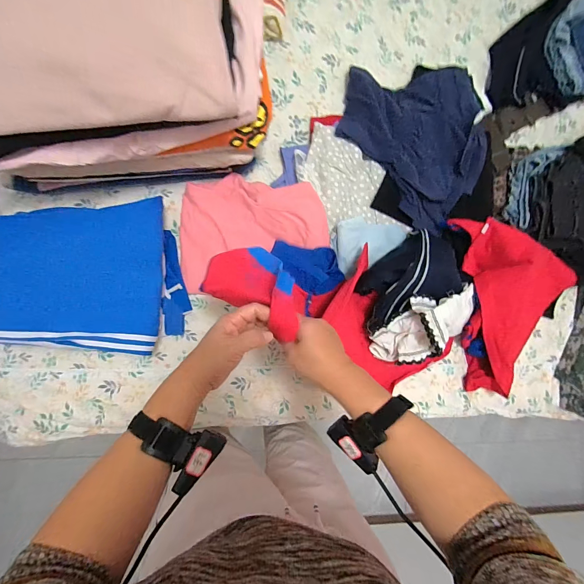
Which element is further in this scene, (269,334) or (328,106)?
(328,106)

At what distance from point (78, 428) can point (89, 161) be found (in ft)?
1.917

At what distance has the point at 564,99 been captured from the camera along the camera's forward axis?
2.668 feet

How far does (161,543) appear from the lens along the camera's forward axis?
41.6cm

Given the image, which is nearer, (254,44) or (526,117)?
(254,44)

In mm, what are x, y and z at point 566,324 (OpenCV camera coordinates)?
(709, 85, 803)

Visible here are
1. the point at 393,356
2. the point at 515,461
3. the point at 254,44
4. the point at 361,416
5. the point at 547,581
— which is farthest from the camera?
the point at 515,461

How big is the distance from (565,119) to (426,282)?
0.642 metres

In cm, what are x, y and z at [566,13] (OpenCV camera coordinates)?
(69.4, -70.3, 78.5)

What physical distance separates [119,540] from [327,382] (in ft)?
0.876

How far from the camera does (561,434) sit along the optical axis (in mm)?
1222

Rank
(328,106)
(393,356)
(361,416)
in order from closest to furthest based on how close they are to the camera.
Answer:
(361,416)
(393,356)
(328,106)

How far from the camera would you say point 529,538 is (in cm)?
26.2

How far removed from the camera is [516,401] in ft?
2.591

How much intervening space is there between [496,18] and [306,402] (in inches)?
43.49

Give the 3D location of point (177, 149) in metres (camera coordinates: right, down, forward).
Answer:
(-0.205, -0.255, 0.558)

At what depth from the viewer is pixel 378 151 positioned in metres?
0.733

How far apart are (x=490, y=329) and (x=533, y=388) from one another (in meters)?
0.238

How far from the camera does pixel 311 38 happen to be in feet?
2.497

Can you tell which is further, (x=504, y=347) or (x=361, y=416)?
(x=504, y=347)

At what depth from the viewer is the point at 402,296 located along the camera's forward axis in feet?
2.027

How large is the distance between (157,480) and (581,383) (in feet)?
3.239

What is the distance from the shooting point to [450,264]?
0.626 m
